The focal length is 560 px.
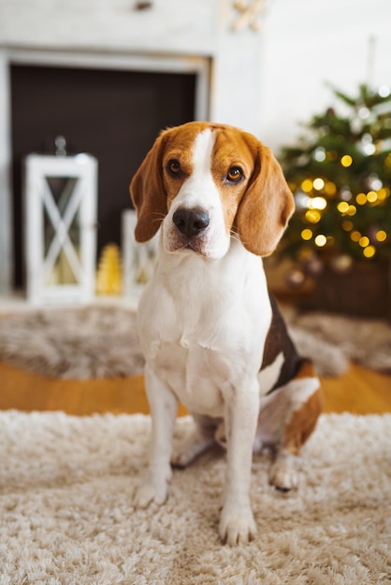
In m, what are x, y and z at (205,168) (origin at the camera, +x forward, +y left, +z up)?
(1.26, -0.02, 0.28)

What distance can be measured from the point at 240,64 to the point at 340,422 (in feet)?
8.71

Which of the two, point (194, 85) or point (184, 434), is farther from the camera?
point (194, 85)

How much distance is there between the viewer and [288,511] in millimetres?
1530

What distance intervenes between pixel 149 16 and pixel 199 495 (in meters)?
3.15

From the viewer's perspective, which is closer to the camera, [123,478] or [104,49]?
[123,478]

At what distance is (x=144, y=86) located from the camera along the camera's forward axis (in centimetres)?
398

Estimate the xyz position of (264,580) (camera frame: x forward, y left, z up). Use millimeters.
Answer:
(1252, -154, -645)

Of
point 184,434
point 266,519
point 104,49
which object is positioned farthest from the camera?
point 104,49

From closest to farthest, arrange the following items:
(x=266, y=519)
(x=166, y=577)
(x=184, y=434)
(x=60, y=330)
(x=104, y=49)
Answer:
(x=166, y=577) < (x=266, y=519) < (x=184, y=434) < (x=60, y=330) < (x=104, y=49)

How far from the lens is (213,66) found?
3.78 meters

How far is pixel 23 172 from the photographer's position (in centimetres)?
386

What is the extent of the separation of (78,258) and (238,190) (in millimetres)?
2534

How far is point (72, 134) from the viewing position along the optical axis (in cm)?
398

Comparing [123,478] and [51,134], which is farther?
[51,134]

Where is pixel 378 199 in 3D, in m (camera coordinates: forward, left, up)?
(3.40, -1.11, 0.57)

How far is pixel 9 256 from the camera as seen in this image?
13.0ft

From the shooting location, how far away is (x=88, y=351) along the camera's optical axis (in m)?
2.75

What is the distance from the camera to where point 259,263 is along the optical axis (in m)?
1.46

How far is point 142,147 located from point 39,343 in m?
1.87

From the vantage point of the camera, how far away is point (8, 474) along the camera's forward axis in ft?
5.41

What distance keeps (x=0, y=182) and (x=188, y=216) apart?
119 inches

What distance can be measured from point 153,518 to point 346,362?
1608mm
